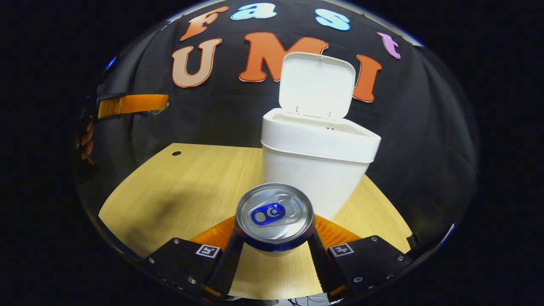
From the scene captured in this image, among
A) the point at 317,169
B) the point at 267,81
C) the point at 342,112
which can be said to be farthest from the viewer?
the point at 267,81

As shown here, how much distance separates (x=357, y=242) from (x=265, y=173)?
0.662ft

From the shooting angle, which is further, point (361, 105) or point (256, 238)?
point (361, 105)

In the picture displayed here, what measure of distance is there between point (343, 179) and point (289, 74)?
0.984ft

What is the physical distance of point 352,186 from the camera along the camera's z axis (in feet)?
0.720

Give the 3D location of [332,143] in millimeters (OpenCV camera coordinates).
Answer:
(85, -22, 178)

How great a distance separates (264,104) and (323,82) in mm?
330

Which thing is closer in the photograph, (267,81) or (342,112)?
(342,112)

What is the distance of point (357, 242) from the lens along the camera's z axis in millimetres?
61

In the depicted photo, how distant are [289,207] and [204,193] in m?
0.396

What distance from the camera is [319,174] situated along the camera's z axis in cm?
21.0

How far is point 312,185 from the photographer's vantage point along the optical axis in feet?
0.741

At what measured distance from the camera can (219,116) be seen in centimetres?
61.2

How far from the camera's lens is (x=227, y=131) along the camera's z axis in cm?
67.1

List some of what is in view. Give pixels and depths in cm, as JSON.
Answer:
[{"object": "can", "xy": [275, 216], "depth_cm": 9.2}, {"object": "bin", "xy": [316, 157], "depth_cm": 19.3}, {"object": "counter", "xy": [182, 191], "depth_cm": 38.2}]

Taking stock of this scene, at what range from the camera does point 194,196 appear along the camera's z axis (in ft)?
1.233

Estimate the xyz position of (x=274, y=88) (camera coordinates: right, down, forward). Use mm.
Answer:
(7, -329, 504)

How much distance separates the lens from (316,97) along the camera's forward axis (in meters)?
0.305
